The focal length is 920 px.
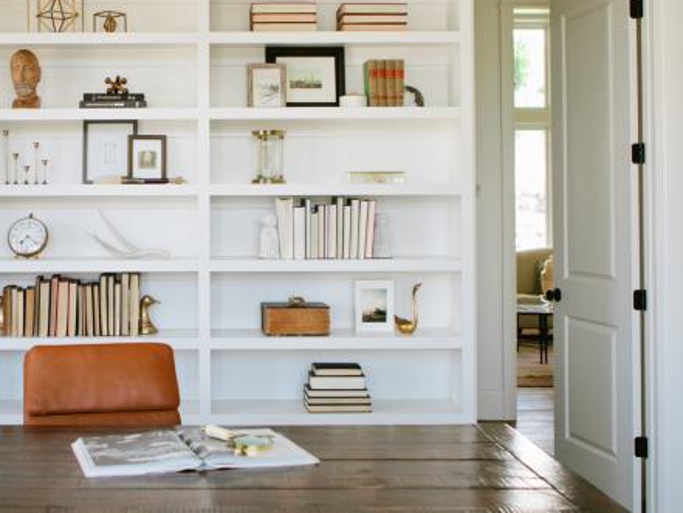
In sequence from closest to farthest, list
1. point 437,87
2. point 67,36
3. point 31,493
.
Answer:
point 31,493 → point 67,36 → point 437,87

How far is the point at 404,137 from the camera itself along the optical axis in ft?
12.8

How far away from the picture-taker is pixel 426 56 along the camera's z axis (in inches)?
152

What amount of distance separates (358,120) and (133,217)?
3.26ft

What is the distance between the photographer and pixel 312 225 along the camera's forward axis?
3.62m

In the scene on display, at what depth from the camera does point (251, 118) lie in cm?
346

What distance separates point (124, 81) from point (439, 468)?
2116 millimetres

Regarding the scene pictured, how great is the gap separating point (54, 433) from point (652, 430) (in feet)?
8.71

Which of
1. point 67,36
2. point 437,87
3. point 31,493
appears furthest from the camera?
point 437,87

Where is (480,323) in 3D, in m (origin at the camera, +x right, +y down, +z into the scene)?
(0.81, 0.39, 5.78)

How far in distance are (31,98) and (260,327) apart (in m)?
1.31

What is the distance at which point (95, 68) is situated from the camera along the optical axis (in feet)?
11.9

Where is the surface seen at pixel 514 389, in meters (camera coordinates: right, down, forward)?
(1.01, 0.79, 5.89)

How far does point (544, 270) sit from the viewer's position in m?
8.46

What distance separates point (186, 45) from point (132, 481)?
2.08m

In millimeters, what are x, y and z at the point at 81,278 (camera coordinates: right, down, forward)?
(-1074, 94, 3702)

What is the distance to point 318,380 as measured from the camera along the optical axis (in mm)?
3624

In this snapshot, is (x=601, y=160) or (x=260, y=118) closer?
(x=260, y=118)

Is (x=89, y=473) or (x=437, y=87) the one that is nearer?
(x=89, y=473)

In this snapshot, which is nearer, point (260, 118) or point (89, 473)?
point (89, 473)

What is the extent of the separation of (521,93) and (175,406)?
6.92 meters

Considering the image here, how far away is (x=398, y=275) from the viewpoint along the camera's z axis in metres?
3.91

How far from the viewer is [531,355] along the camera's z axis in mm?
8263
